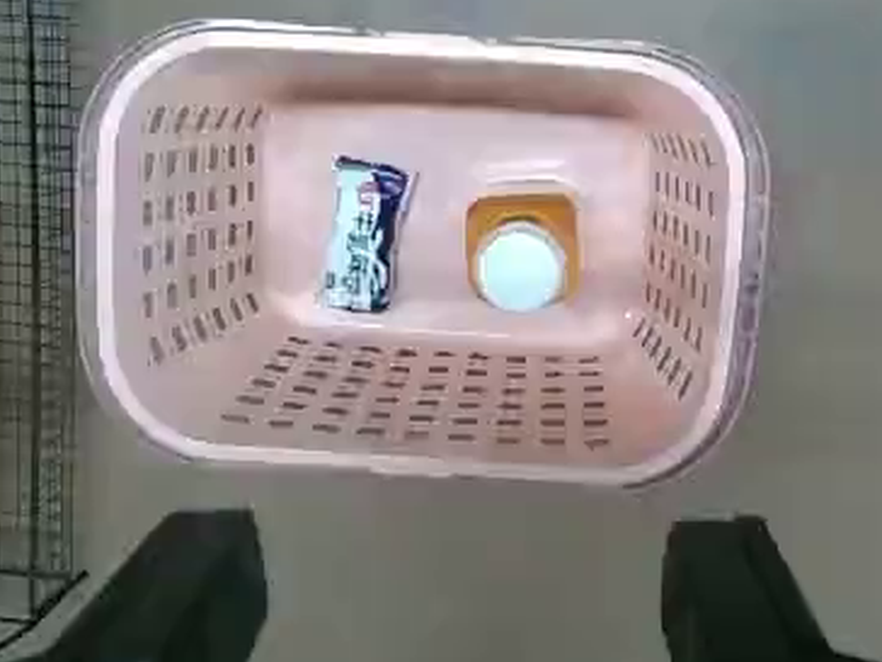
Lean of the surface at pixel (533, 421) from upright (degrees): 4
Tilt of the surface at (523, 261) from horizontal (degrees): 9
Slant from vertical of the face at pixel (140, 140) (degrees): 4
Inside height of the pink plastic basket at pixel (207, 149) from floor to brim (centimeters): 17.0
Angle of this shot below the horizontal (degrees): 75
